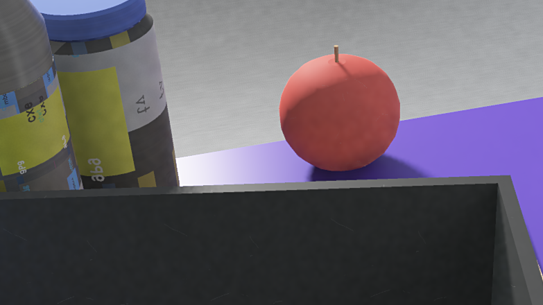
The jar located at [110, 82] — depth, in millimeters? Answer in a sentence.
The jar located at [110, 82] lies at roughly 458 mm from the camera.
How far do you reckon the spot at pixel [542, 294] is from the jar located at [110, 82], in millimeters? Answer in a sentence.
The distance from the spot at pixel [542, 294] to the jar located at [110, 82] is 247 mm.
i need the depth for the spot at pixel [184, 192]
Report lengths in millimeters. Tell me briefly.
The spot at pixel [184, 192] sits 395 mm from the camera.
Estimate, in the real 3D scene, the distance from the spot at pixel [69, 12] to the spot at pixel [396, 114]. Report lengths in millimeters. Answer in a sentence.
Taking depth into account, the spot at pixel [69, 12] and the spot at pixel [396, 114] are 199 mm apart.
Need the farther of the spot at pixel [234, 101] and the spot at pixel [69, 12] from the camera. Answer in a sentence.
Of the spot at pixel [234, 101] and the spot at pixel [69, 12], the one sitting further away is the spot at pixel [234, 101].
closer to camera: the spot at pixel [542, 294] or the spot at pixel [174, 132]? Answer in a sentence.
Between the spot at pixel [542, 294] and the spot at pixel [174, 132], the one closer to the camera is the spot at pixel [542, 294].
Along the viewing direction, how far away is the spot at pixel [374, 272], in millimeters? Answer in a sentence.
The image puts the spot at pixel [374, 272] at a depth of 410 mm.
